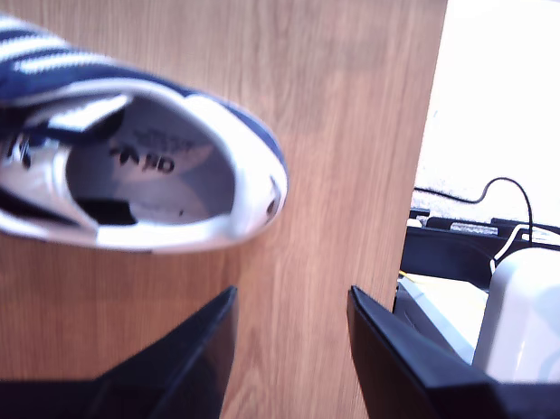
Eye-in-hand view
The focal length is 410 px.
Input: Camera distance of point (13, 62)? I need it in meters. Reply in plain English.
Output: Looking through the camera, point (13, 62) is about 0.17 meters away.
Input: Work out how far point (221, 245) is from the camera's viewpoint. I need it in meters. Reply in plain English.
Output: The camera sees point (221, 245) at a depth of 0.19 meters.
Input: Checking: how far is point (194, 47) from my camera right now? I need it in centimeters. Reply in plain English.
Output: The z-distance from the camera to point (194, 47) is 25 centimeters.
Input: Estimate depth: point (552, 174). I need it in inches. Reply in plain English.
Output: The camera is separated from point (552, 174) by 41 inches.
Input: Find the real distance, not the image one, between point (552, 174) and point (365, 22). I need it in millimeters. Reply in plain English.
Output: The 3D distance between point (552, 174) and point (365, 22) comes to 1027 millimeters.
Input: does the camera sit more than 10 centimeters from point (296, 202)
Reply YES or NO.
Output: YES
